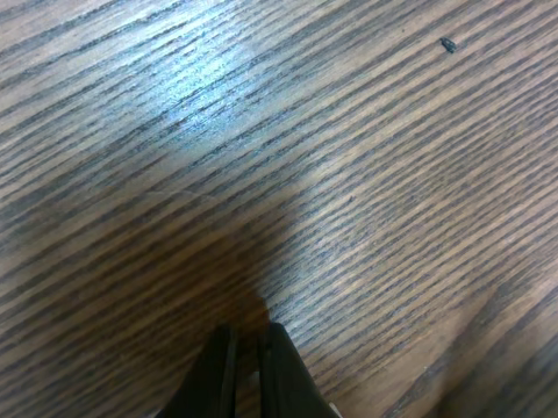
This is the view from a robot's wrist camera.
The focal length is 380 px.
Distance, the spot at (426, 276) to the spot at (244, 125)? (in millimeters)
65 mm
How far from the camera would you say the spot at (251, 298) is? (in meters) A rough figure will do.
Its depth is about 0.10 m.
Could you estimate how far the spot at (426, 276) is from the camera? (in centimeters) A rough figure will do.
Its depth is about 11 cm.
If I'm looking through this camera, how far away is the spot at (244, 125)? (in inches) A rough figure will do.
Somewhere near 4 in.
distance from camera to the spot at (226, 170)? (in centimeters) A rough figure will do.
9 cm.
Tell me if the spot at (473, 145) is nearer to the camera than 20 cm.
Yes.
